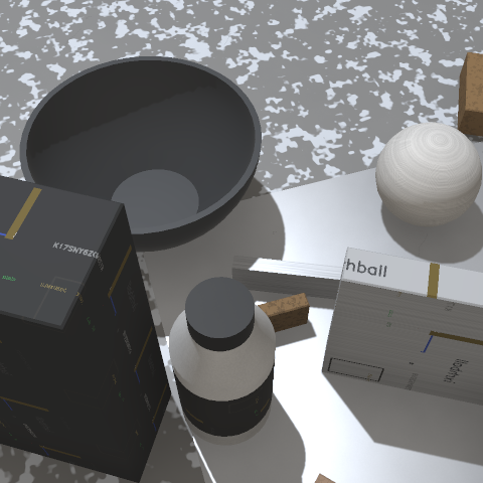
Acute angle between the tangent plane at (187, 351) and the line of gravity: 29 degrees
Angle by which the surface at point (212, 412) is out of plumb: 0 degrees
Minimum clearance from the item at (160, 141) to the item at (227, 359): 4.9 centimeters
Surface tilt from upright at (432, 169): 54 degrees
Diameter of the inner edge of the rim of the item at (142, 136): 13.4 centimeters
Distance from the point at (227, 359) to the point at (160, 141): 21.4 centimeters
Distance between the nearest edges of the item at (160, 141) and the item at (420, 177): 7.9 centimeters
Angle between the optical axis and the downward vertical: 34 degrees
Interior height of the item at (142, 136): 6.4 centimeters
